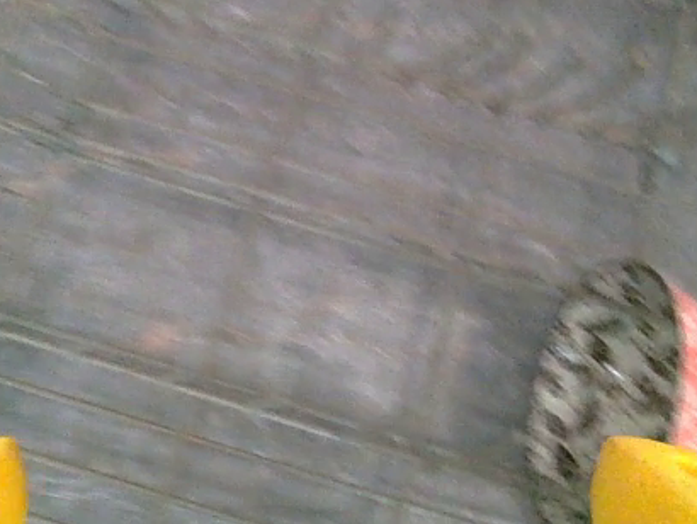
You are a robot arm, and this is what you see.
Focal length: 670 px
Let me know whether pixel column 594, row 201 is farther from the camera than 59 cm.
[a] Yes
[b] No

b

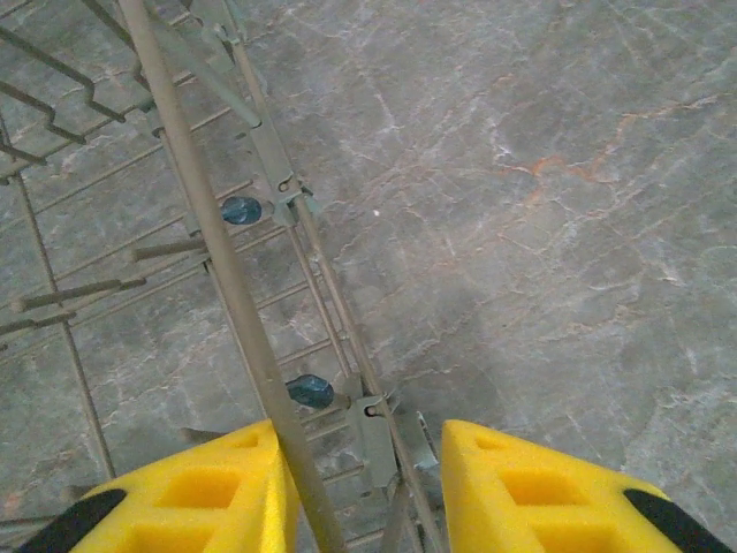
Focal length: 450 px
Let me know whether pixel column 61, row 112 is farther from the camera than 12 cm.
[a] Yes
[b] No

a

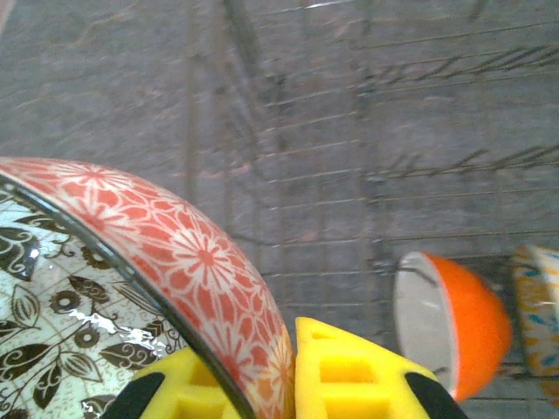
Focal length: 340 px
Let me know whether pixel column 450, row 330 is farther from the camera than 10 cm.
[a] No
[b] Yes

b

